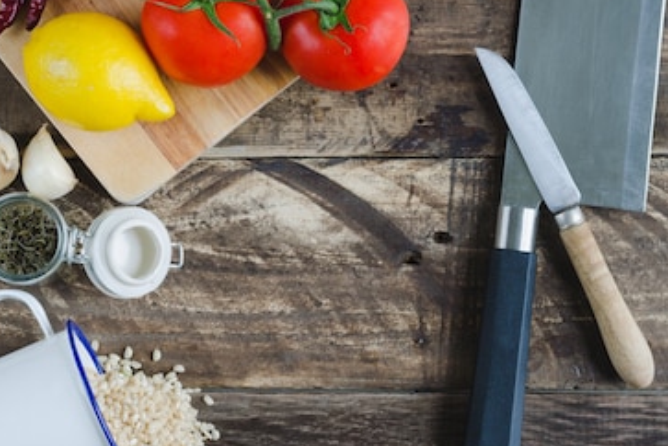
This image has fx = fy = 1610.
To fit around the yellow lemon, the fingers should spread 5.7 cm.
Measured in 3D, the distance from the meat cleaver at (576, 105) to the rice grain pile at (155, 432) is 28.7 cm.
